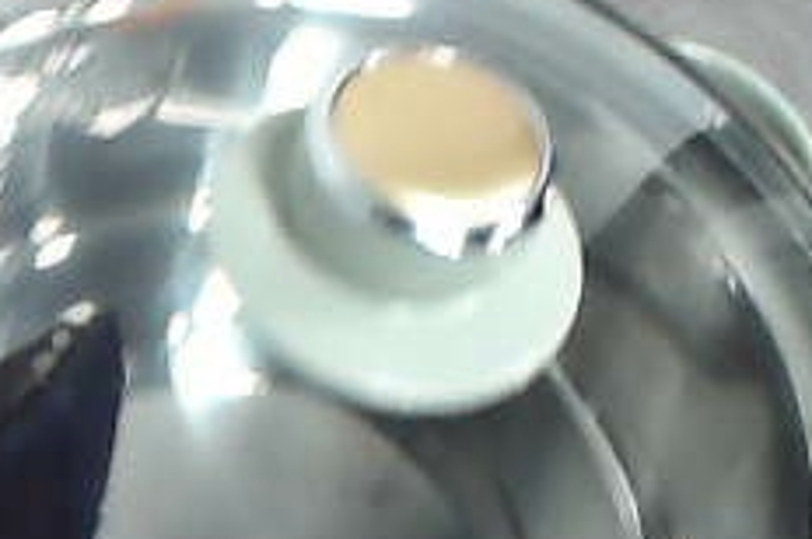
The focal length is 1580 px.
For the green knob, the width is 5.7 cm.
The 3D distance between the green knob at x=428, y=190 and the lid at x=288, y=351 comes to 3.7 cm.
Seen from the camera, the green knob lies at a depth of 26.3 cm.
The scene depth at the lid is 26.7 cm.
